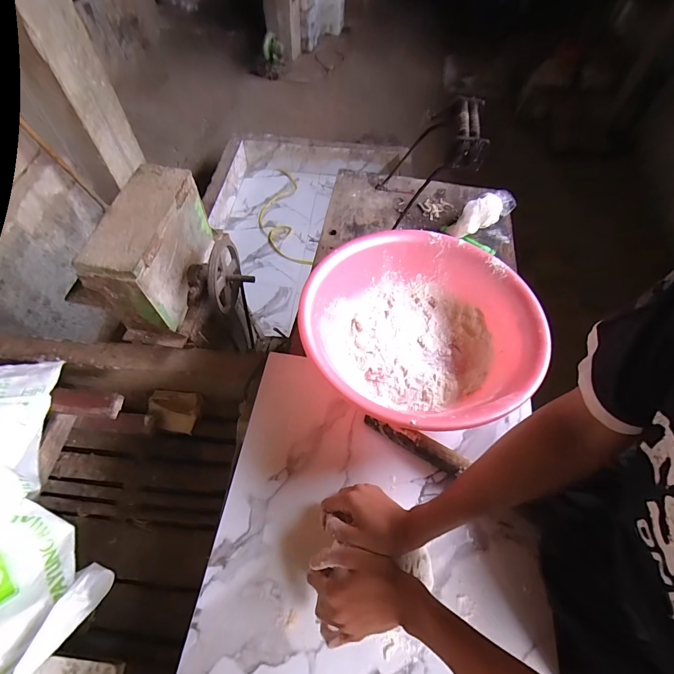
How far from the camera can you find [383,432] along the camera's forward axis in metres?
0.594

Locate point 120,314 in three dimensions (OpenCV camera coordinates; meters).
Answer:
(-0.525, -0.054, 0.844)

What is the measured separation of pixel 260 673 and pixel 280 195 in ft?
7.071

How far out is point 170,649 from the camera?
740 millimetres

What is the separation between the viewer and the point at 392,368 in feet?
2.154

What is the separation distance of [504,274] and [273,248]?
148.7cm

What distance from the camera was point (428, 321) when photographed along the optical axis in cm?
72.4

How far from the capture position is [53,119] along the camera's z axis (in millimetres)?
1245

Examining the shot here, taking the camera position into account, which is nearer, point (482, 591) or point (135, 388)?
point (482, 591)

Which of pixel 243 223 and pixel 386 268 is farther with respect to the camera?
pixel 243 223

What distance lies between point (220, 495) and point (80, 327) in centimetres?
111.4

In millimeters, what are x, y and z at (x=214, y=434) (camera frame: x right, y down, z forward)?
(-344, 273, 979)

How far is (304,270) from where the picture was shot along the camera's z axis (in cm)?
186.7

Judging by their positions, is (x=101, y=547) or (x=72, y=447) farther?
(x=72, y=447)

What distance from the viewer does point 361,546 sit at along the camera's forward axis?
42.9 centimetres

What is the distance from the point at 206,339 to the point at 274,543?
63.4 cm

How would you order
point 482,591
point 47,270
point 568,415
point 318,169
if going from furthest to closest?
point 318,169 > point 47,270 > point 482,591 > point 568,415

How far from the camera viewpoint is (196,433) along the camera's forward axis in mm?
966

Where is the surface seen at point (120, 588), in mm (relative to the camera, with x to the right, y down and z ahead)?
(-498, 580, 802)

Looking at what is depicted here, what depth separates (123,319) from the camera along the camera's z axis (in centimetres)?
85.7

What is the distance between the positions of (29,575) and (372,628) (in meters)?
0.656

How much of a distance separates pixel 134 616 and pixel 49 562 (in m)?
0.252

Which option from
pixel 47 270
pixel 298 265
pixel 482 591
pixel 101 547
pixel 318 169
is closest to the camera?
pixel 482 591
